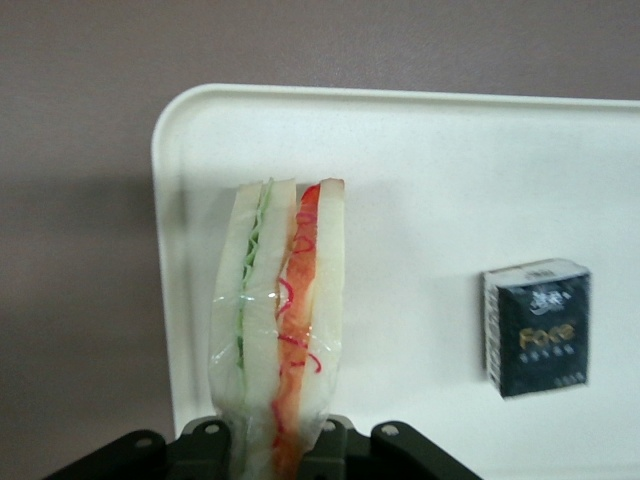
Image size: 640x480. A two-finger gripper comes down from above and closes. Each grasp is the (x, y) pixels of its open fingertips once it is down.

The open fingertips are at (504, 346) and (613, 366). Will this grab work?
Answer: No

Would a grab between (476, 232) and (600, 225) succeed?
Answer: No

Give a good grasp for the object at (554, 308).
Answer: [[462, 364], [595, 340]]

